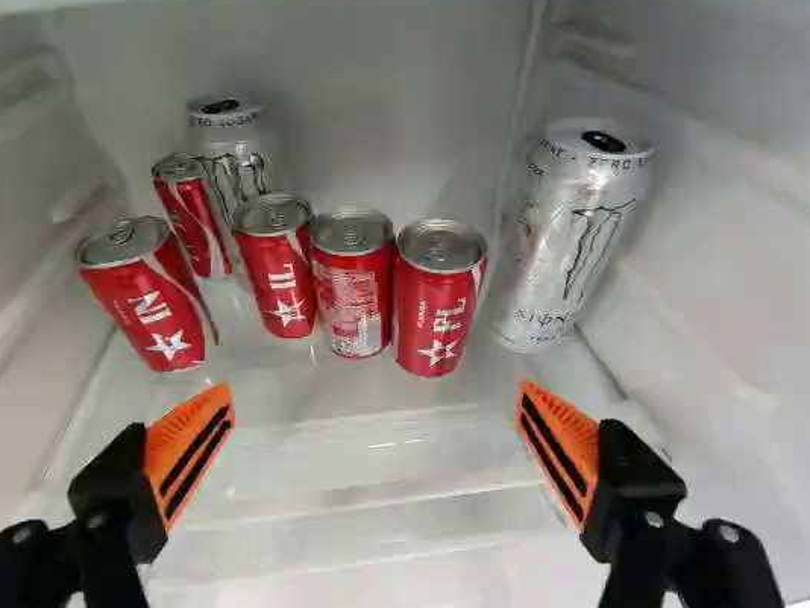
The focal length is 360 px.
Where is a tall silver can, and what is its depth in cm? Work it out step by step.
Location: (572, 237)
Edge pixels: (505, 338), (613, 122)
Size in the image = √((613 - 505)² + (338 - 122)²) = 241 px
Actual size ≈ 15.3 cm
Depth = focal length · actual size / size in the image = 360 · 15.3 / 241 = 22.9 cm
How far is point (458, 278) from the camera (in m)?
0.211
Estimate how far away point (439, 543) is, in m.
0.344
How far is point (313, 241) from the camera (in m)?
0.228
